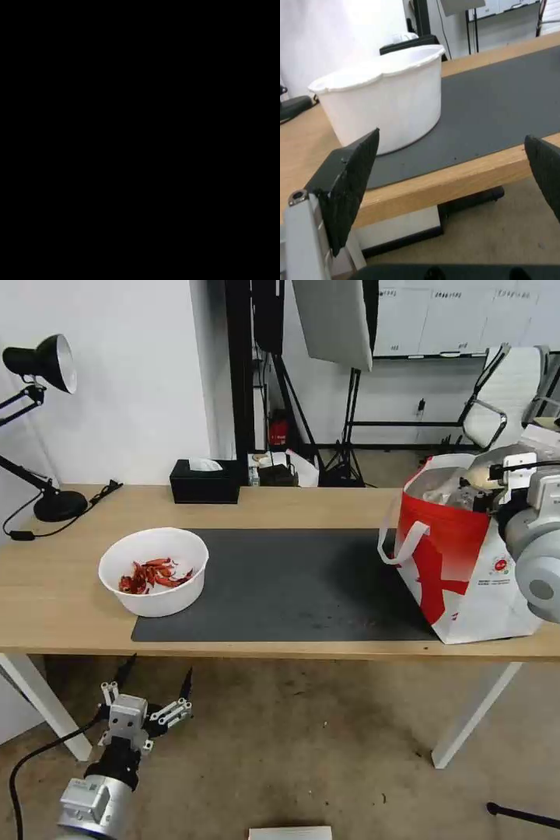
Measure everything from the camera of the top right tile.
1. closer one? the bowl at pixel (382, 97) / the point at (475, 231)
The bowl at pixel (382, 97)
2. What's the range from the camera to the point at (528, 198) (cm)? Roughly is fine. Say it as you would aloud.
One hundred twenty centimetres
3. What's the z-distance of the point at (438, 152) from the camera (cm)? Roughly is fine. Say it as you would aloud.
Twenty-seven centimetres
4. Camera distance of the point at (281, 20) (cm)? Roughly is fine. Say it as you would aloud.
Seventy-eight centimetres
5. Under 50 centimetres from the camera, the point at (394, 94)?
Yes
